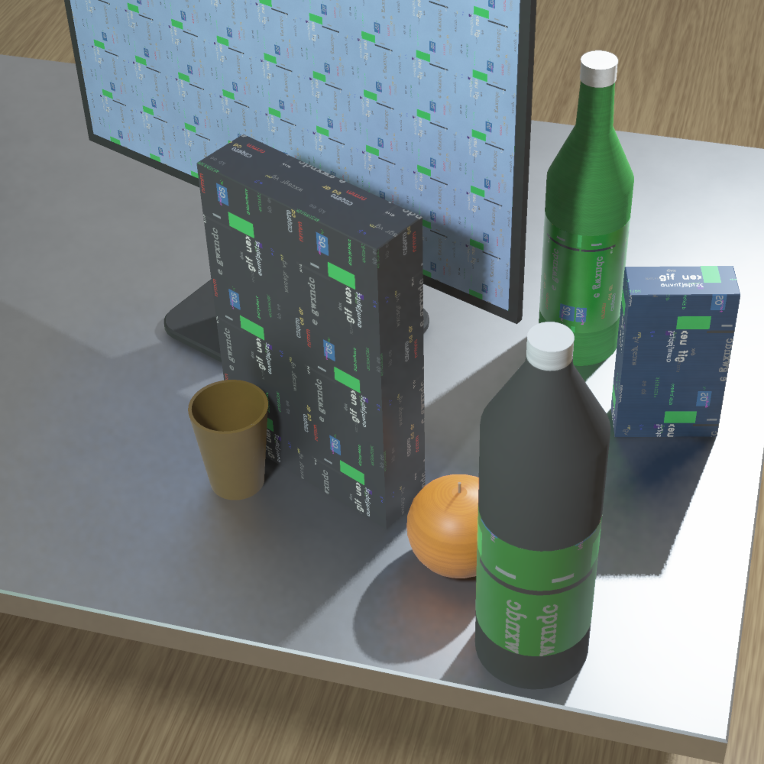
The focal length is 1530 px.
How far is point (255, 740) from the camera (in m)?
1.908
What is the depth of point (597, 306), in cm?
138.5
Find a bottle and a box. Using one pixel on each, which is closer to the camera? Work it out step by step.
Bottle: at (539, 516), depth ≈ 103.0 cm
Box: at (673, 350), depth ≈ 128.8 cm
Comparison: 103.0 < 128.8
Closer: bottle
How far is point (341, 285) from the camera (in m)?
1.138
